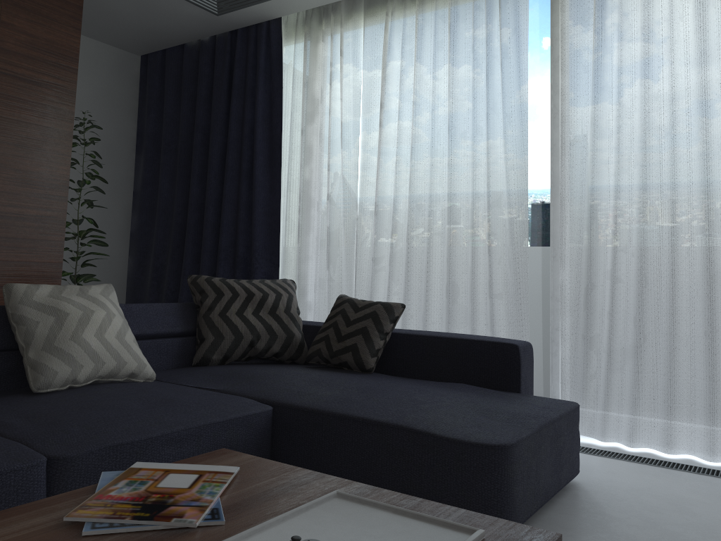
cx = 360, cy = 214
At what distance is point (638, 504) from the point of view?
2.17 metres

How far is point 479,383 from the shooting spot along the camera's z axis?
270 cm

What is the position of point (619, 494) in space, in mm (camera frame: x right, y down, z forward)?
(944, 1018, 2269)

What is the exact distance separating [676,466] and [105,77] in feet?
15.2

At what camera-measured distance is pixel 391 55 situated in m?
3.89

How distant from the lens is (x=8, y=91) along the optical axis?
10.9ft

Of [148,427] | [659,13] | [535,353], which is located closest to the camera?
[148,427]

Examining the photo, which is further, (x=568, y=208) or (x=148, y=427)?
(x=568, y=208)

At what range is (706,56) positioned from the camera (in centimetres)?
284

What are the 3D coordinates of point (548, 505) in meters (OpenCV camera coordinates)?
(0.64, 0.99, 2.13)

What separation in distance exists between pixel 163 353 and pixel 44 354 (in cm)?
73

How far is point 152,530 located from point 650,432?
101 inches

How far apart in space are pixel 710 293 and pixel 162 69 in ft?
13.9

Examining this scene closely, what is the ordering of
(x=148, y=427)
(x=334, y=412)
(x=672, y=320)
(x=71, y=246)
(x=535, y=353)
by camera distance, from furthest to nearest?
(x=71, y=246), (x=535, y=353), (x=672, y=320), (x=334, y=412), (x=148, y=427)

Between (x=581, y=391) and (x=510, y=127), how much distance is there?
1.42 metres

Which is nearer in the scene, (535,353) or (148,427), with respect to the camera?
(148,427)

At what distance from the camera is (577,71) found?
3.20 metres

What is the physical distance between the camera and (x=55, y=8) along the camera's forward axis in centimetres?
354

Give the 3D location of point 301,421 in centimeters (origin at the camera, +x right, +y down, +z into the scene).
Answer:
(-21, 72, 218)

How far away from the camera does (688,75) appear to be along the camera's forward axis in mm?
2952

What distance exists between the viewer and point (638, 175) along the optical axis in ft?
9.79

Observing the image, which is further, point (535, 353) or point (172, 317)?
point (535, 353)

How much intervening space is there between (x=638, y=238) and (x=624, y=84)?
0.77 m
